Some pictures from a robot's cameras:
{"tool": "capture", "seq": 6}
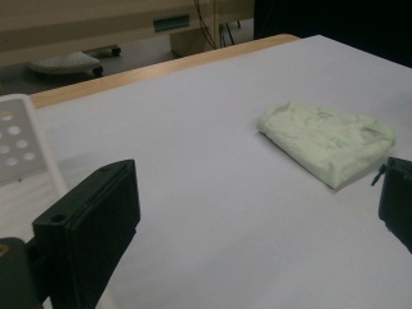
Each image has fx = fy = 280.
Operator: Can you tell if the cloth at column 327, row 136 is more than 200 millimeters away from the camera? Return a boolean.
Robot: True
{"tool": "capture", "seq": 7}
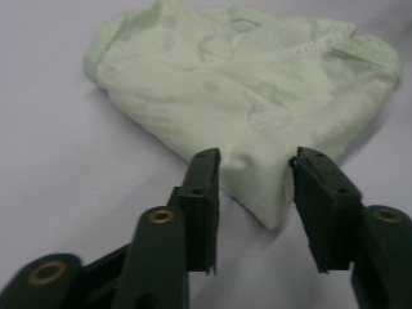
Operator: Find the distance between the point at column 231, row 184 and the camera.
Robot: 102 millimeters.
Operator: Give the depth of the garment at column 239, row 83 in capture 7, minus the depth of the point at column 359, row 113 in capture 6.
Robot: -253 millimeters.
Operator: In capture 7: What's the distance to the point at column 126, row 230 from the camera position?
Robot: 117 millimeters.
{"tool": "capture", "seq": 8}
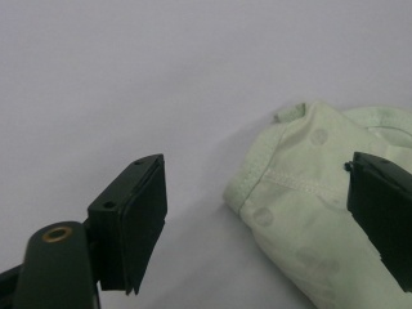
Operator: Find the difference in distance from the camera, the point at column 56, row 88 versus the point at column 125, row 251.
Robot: 104 millimeters.
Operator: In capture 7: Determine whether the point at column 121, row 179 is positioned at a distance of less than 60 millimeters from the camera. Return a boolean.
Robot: False
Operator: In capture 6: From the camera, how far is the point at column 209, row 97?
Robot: 423 millimeters.
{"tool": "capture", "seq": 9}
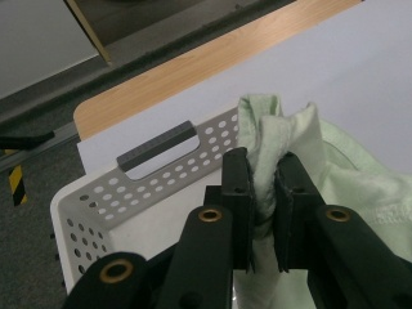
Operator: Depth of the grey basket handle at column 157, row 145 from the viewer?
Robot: 265 millimeters.
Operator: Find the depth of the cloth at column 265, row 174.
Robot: 91 millimeters.
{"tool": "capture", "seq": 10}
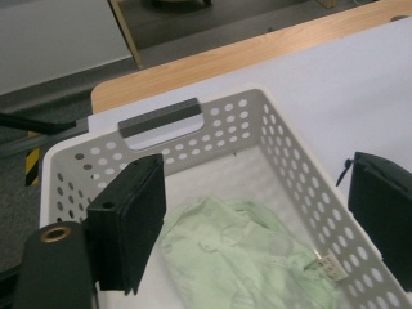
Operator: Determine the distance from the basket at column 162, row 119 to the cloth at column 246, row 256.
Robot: 145 millimeters.
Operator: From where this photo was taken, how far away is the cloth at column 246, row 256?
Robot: 237 millimeters.
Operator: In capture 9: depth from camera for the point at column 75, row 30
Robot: 1243 millimeters.
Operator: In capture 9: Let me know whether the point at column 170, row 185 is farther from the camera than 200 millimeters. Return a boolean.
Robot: True
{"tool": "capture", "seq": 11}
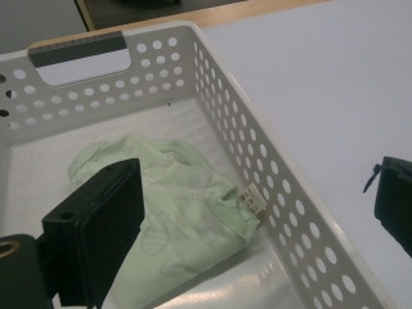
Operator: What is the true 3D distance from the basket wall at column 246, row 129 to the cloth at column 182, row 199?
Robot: 72 millimeters.
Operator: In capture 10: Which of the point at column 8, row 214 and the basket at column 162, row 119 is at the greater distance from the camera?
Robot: The point at column 8, row 214.
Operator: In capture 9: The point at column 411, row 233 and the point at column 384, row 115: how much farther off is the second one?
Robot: 240 millimeters.
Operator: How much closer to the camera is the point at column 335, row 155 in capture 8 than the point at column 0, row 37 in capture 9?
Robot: 1011 millimeters.
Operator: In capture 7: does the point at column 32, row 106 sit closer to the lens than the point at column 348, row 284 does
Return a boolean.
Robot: False
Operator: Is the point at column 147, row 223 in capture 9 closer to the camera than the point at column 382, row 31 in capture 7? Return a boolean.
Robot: False
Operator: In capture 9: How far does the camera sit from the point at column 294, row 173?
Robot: 84 millimeters.
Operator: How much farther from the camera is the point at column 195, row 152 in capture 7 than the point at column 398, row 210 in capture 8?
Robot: 39 millimeters.
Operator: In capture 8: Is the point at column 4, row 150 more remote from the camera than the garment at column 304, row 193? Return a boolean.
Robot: True
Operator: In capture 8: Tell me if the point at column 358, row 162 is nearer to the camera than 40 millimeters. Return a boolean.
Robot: False
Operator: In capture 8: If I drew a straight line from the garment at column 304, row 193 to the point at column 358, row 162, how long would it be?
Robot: 38 millimeters.
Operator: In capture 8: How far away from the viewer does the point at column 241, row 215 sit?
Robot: 120 millimeters.
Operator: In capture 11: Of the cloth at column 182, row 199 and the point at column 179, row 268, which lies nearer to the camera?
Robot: The point at column 179, row 268.
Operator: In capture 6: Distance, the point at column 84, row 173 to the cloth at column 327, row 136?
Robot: 273 millimeters.
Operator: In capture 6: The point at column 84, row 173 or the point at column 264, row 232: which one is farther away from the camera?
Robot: The point at column 84, row 173.
